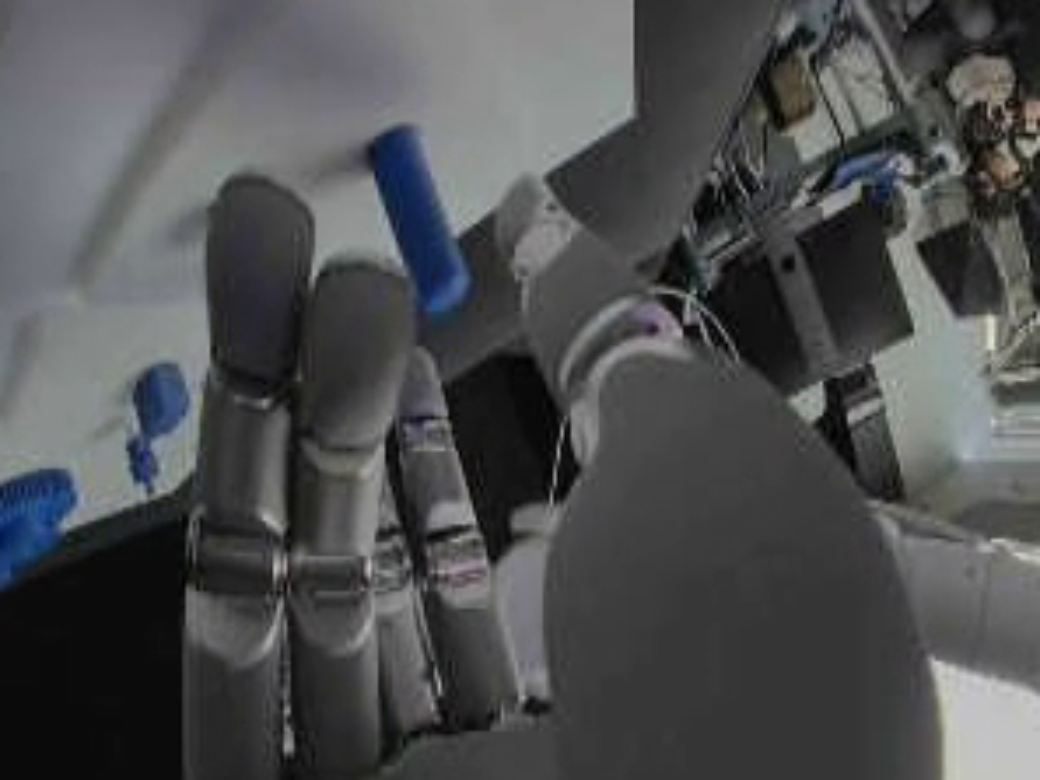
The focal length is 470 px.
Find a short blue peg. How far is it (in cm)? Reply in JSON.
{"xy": [418, 218], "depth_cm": 11.7}
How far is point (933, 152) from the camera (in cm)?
73.3
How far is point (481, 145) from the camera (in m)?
0.163
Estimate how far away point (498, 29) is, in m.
0.111
